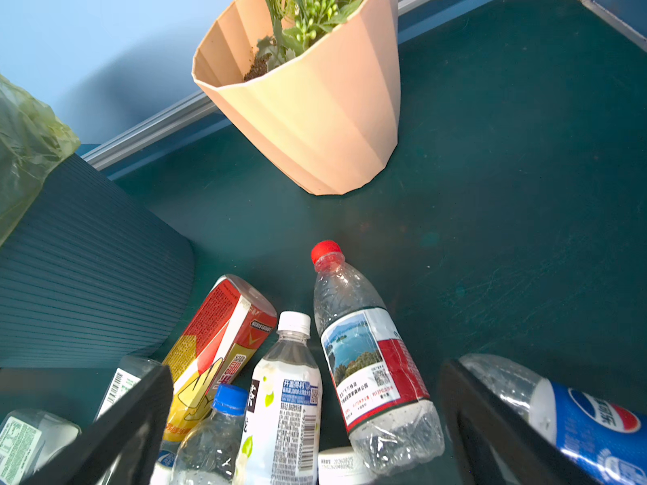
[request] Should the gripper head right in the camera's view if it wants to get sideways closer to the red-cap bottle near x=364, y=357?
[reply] yes
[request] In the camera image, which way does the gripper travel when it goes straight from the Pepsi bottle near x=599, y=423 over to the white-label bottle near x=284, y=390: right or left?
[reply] left
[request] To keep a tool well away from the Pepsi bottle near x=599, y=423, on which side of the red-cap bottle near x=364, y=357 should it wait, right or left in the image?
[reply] left
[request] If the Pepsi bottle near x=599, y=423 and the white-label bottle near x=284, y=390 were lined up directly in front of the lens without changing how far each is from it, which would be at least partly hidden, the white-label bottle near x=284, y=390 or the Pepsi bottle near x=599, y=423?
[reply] the white-label bottle
